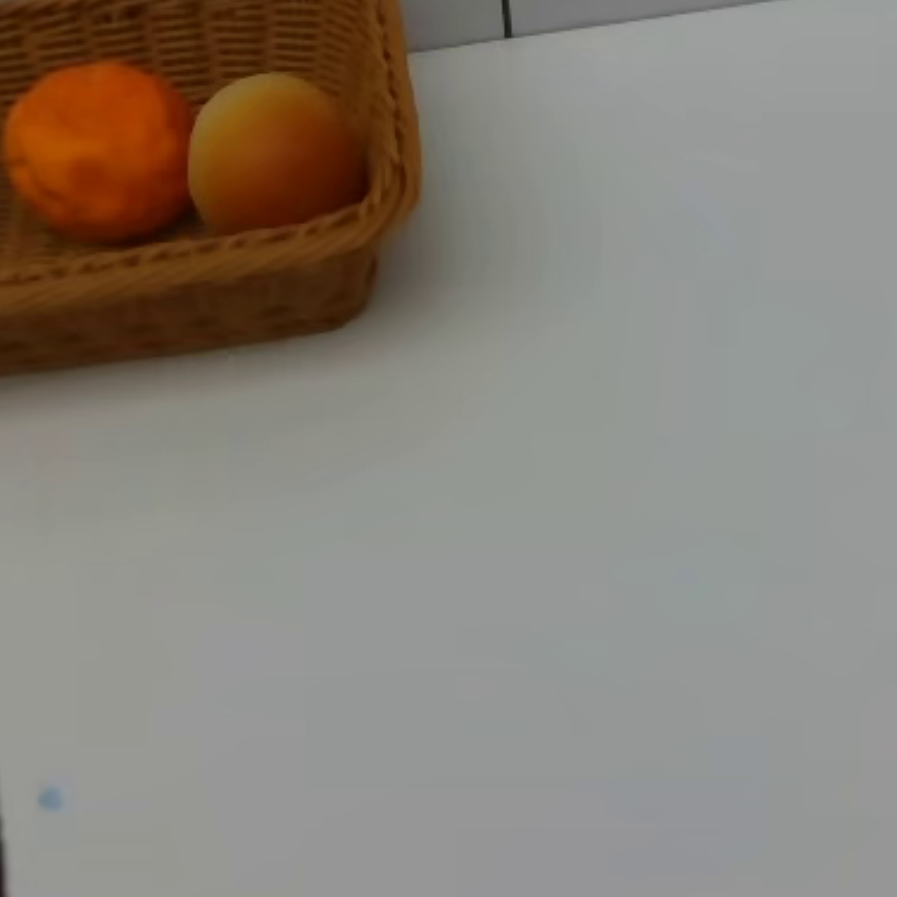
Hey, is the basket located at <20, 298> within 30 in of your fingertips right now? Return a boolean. True
